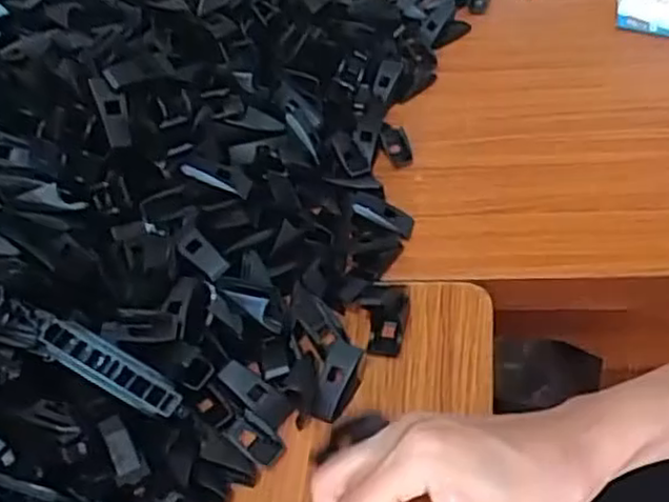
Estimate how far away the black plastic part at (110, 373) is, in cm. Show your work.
Edge pixels: (37, 327), (181, 409)
True size ≈ 8.2 cm
Apparent size = √((181 - 37)² + (409 - 327)²) = 166 px
Focal length ≈ 730 px
Depth = focal length × true size / apparent size = 730 × 8.2 / 166 = 36.1 cm
